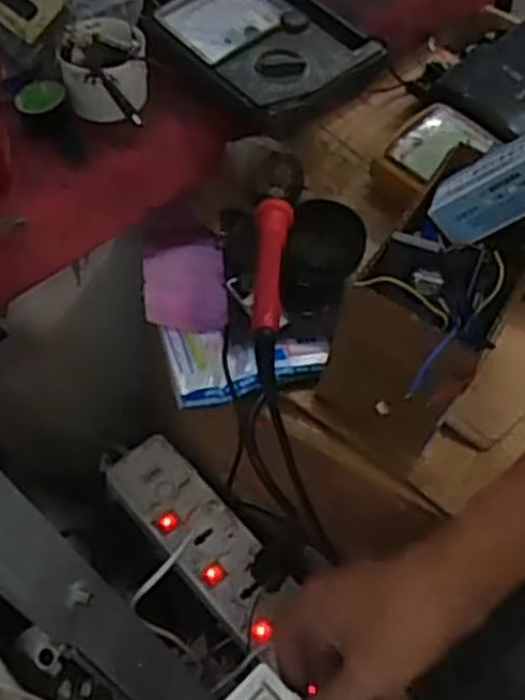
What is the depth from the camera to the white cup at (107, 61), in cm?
62.4
